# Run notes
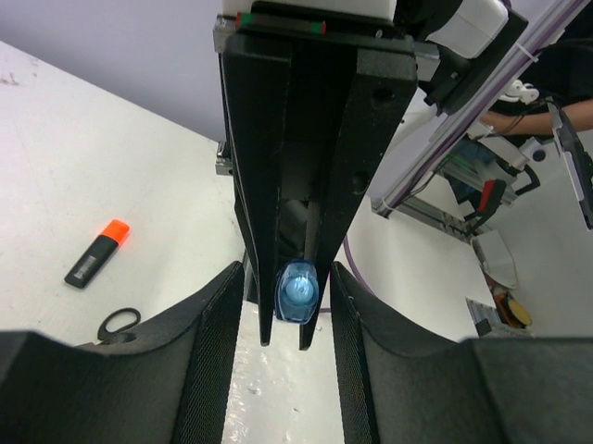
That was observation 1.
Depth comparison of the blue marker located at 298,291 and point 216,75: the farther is point 216,75.
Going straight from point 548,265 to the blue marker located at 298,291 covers 249.5 centimetres.
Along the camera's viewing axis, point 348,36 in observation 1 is 11.7 centimetres out.
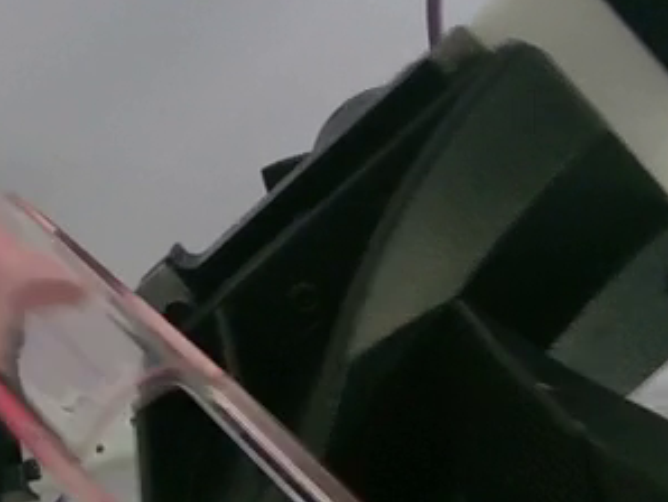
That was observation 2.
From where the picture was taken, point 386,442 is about 14.3 centimetres away.
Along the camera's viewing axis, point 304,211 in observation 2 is 18.5 centimetres out.
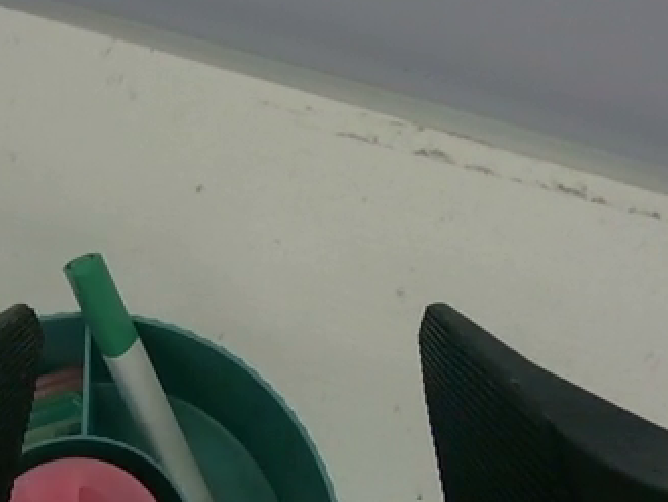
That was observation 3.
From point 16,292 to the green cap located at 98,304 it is 12.7 centimetres.
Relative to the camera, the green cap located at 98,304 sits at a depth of 22.6 centimetres.
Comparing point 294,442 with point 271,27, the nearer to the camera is point 294,442.
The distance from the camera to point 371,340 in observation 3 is 36.0 centimetres.
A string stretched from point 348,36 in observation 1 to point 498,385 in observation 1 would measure 11.3 centimetres.
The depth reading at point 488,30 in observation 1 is 34.3 centimetres.
